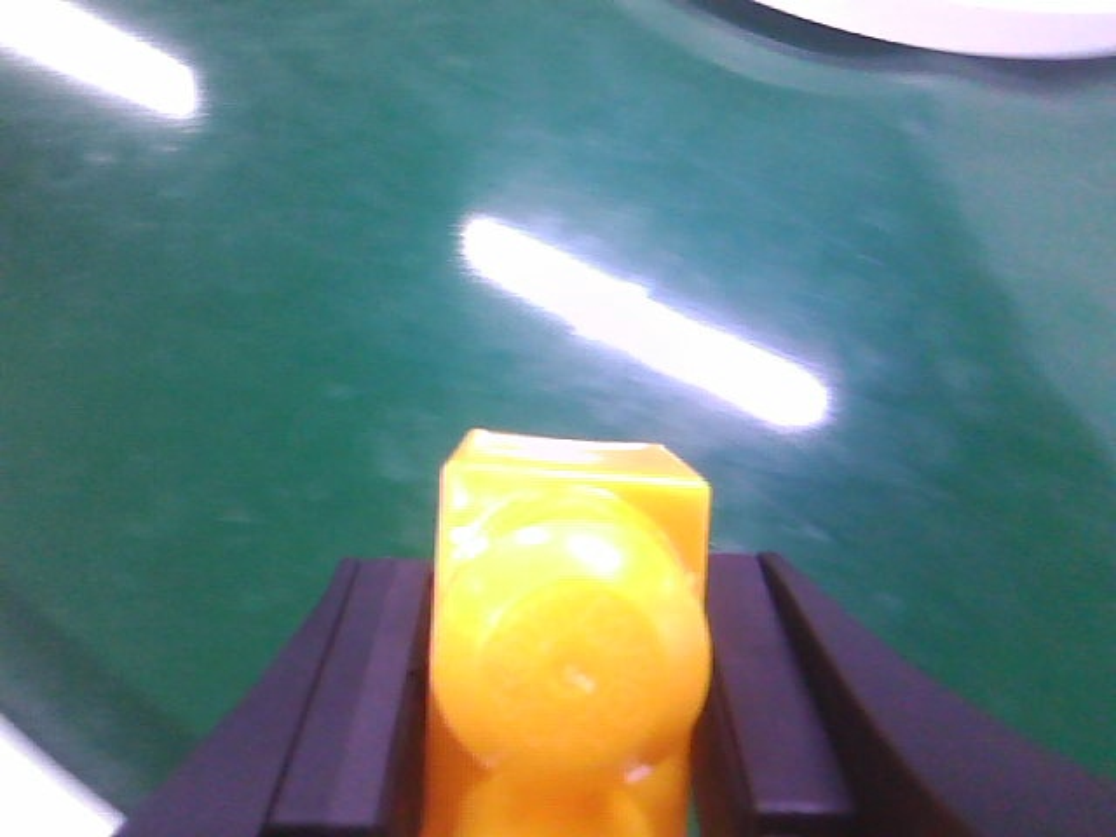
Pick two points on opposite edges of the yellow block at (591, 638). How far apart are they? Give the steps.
True span ≈ 3.0 cm
Edges: (431, 632), (710, 644)
Span in pixels = √((710 − 431)² + (644 − 632)²) = 279 px
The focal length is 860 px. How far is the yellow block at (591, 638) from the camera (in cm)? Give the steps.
Distance from the camera = focal length × true span / span in pixels = 860 × 3.0 / 279 = 9.2 cm
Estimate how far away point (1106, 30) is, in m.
0.484
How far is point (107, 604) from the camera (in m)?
0.316
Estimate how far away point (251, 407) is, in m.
0.358
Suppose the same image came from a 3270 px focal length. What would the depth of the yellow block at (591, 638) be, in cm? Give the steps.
Distance from the camera = focal length × true span / span in pixels = 3270 × 3.0 / 279 = 35.2 cm
